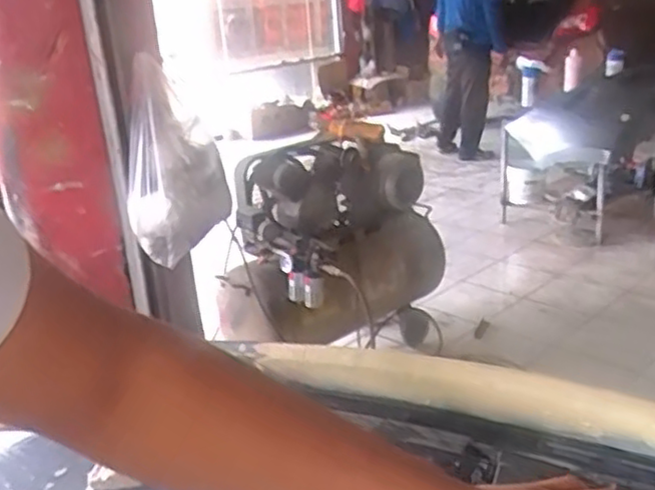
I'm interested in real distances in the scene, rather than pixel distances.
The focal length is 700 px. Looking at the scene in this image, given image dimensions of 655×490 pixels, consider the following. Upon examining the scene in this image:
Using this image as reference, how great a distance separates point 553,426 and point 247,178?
1.90 metres

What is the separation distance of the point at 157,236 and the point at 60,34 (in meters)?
0.43

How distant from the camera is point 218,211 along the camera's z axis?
1.37m

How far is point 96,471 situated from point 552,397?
41.6cm

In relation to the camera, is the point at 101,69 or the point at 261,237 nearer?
the point at 101,69

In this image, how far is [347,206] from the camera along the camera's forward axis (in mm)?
2680

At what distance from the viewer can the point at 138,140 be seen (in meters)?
1.36

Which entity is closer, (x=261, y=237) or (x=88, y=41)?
(x=88, y=41)

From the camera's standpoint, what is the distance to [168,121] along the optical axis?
4.586 feet

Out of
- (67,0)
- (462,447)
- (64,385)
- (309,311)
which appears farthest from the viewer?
(309,311)

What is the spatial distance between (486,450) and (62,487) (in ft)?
1.23

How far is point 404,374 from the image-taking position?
0.73 meters

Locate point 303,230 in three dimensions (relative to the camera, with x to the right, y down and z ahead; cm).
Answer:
(-8.1, -5.0, 240.8)

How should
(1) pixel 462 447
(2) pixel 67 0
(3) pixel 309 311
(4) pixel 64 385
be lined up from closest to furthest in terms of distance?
(4) pixel 64 385 < (1) pixel 462 447 < (2) pixel 67 0 < (3) pixel 309 311

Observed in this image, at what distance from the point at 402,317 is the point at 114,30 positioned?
189.1 centimetres

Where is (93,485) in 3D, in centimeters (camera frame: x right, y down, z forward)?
(-19.8, 20.4, 59.3)

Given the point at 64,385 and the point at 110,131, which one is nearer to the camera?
the point at 64,385

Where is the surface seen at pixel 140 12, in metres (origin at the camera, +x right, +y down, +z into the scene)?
(-0.362, -0.452, 1.360)

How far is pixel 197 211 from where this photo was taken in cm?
136.6

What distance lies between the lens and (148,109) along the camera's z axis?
1.35 metres

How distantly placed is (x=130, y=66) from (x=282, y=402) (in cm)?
109.3

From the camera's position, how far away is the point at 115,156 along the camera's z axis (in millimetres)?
1394

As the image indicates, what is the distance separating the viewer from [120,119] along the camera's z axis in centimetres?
136.1
